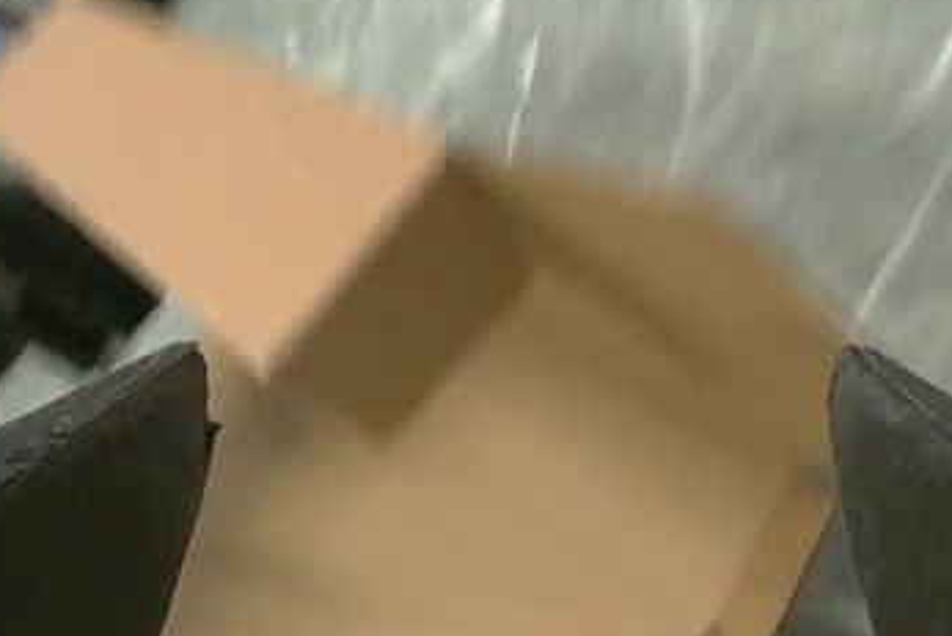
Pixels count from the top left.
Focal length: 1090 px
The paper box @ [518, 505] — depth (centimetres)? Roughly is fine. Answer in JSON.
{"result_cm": 43}
